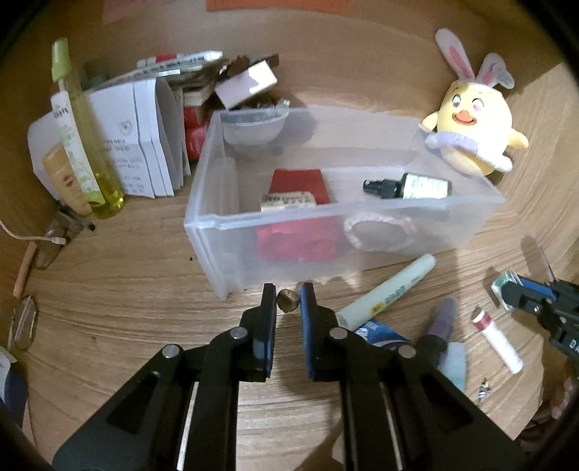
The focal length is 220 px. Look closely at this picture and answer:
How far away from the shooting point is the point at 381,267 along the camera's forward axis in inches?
6.76

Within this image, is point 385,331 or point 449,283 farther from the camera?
point 449,283

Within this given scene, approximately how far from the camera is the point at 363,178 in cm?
25.5

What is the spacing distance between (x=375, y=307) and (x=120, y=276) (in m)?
0.204

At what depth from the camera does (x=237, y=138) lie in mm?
215

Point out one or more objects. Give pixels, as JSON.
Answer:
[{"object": "white lip balm stick", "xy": [498, 337]}, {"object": "yellow spray bottle", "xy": [86, 145]}, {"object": "clear plastic bin", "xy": [470, 203]}]

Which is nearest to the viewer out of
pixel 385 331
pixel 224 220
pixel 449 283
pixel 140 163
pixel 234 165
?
pixel 224 220

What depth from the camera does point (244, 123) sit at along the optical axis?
204 mm

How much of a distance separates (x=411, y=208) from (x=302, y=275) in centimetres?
8.4

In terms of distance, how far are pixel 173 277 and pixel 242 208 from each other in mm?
91

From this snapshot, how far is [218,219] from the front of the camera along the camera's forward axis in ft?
0.308

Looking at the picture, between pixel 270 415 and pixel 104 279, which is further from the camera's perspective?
pixel 104 279

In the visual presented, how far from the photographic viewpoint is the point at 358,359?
62 mm

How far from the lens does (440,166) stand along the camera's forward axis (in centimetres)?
21.4

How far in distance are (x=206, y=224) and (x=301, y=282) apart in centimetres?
9.2

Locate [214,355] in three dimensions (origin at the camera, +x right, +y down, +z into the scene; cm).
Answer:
(-2.5, 4.0, 6.3)

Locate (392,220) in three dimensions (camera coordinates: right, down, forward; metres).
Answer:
(0.059, -0.008, 0.119)

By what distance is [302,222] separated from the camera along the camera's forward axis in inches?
4.05
